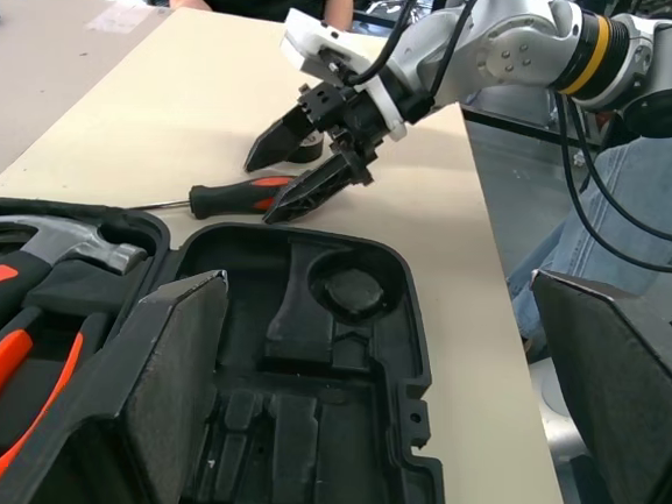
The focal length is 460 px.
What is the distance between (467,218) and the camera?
37.6 centimetres

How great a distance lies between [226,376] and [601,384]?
185 millimetres

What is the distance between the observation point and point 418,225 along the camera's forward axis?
360 mm

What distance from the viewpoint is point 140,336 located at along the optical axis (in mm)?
69

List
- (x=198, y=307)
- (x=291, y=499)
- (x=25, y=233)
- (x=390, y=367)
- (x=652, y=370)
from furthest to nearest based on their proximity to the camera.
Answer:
(x=25, y=233) > (x=390, y=367) > (x=291, y=499) > (x=198, y=307) > (x=652, y=370)

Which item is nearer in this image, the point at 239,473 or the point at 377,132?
the point at 239,473

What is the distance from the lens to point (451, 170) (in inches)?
16.82

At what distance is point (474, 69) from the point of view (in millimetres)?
310

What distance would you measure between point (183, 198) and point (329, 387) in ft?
0.642

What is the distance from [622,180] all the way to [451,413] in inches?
36.82

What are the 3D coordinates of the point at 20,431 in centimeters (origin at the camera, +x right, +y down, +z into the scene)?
(-13.4, 7.6, 19.4)

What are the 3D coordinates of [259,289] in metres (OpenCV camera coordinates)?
(-0.047, 0.023, 0.282)

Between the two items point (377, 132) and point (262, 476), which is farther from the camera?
point (377, 132)

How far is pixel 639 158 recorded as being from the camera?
0.910m

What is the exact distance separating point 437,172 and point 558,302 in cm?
34.4

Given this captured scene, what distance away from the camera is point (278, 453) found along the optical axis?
0.196 meters

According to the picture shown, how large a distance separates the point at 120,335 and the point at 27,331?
0.655 feet

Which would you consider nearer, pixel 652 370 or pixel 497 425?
pixel 652 370

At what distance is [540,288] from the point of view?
0.098m

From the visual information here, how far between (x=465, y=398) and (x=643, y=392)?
199 millimetres

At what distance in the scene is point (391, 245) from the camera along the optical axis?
33.9 centimetres

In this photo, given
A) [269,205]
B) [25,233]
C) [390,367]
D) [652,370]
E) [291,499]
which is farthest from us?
[269,205]

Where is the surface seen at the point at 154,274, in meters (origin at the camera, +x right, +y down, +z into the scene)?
(-0.101, 0.012, 0.257)
